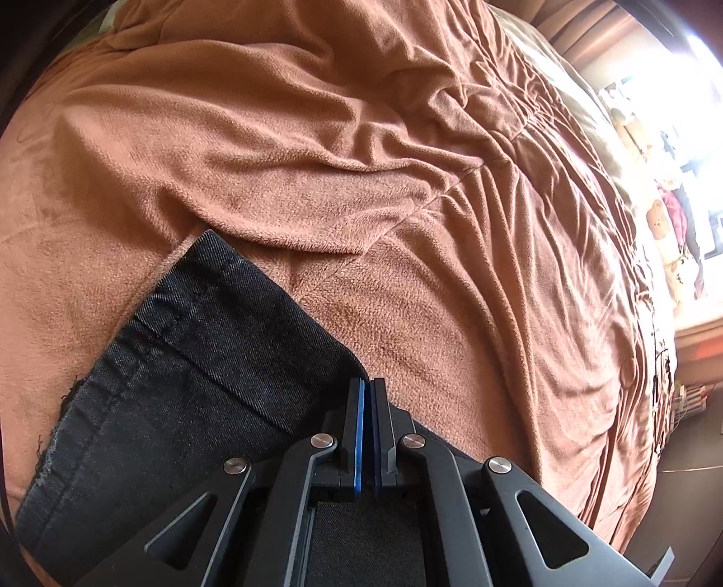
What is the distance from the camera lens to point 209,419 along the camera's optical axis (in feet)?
0.300

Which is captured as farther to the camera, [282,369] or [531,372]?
[531,372]

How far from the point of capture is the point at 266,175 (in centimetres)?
13.1

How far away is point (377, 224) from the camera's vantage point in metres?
0.153

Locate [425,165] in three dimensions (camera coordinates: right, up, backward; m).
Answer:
(0.046, 0.107, -0.179)

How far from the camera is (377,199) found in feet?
0.515

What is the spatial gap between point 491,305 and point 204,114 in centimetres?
22.3

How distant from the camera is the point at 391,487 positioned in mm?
61

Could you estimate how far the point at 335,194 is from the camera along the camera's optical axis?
5.85 inches

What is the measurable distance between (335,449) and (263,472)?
22mm

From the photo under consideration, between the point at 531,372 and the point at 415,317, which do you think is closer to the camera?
the point at 415,317

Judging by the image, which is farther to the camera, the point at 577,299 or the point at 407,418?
the point at 577,299

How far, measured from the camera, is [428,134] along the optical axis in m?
0.191

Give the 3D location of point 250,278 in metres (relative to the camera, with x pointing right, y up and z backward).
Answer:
(-0.045, 0.014, -0.104)

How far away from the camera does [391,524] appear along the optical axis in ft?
0.351

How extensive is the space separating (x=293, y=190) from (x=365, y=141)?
0.218ft

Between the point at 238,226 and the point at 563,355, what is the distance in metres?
0.281

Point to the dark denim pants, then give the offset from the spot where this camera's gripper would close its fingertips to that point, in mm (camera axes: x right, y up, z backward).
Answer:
(181, 384), offset (-71, 7, 41)
